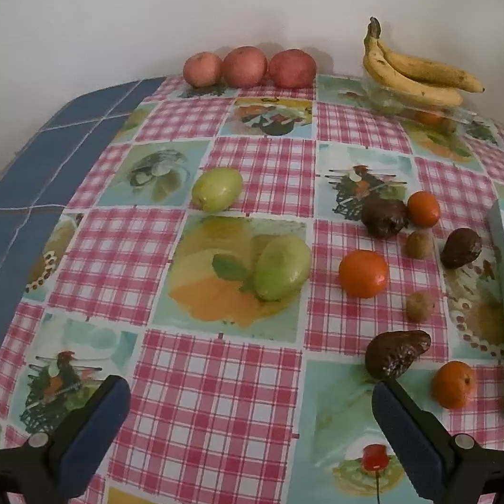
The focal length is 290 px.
Which is narrower when measured in real life, the green fruit seen at x=281, y=270 or the small brown fruit seen at x=421, y=304? small brown fruit
Imagine someone sliding the small brown fruit seen at x=421, y=304 over to the green fruit seen at x=281, y=270. Right or left, in the image? left
If you use the orange fruit seen at x=363, y=270 as a reference, is the green fruit seen at x=281, y=270 on the left or the right in the photo? left
